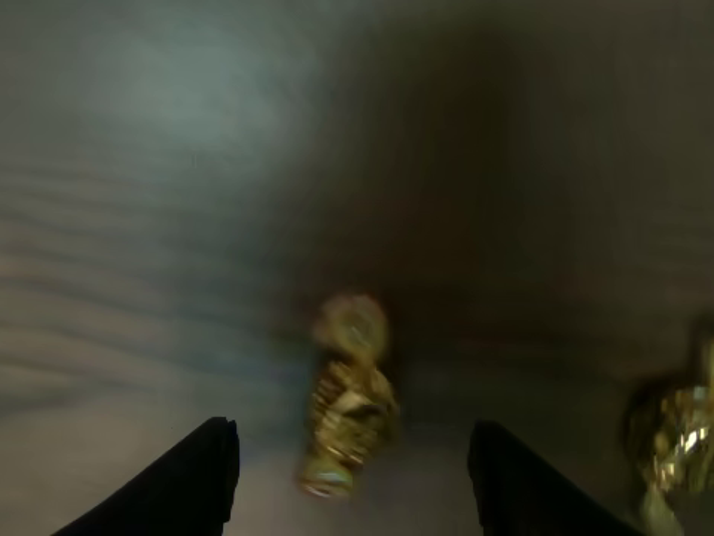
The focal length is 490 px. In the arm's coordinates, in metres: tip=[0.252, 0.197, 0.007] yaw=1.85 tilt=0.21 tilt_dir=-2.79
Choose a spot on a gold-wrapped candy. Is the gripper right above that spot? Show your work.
Gold-wrapped candy: pixel (692, 439)
Where the gripper would land: (362, 402)
Error right in the picture ≈ 0.076 m
Error up in the picture ≈ -0.008 m
Picture right, in the arm's axes = (cos(yaw), sin(yaw)) = (cos(1.85), sin(1.85)) = (-0.276, 0.961)
Picture up, in the arm's axes = (-sin(yaw), cos(yaw)) = (-0.961, -0.276)
Move = error right × picture right + error up × picture up = 0.076 × (-0.276, 0.961) + (-0.008) × (-0.961, -0.276) = (-0.013, 0.075) m
Goal = tip + move = (0.252, 0.197) + (-0.013, 0.075) = (0.239, 0.272) m
Distance to move = √((-0.013)² + 0.075²) = 0.076 m
Lined up (within 0.02 m)? 0.076 ≥ 0.02, so no
